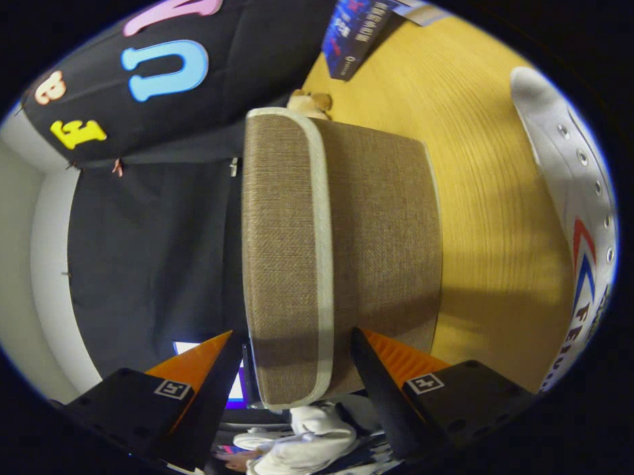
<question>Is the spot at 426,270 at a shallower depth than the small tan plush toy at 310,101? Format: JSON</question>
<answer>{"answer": true}</answer>
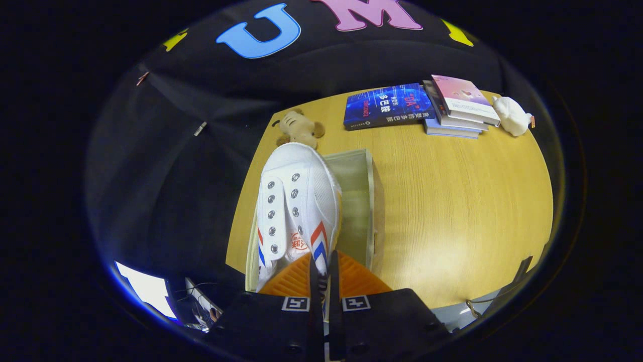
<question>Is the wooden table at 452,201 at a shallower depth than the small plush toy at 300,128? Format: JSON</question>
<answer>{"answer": true}</answer>
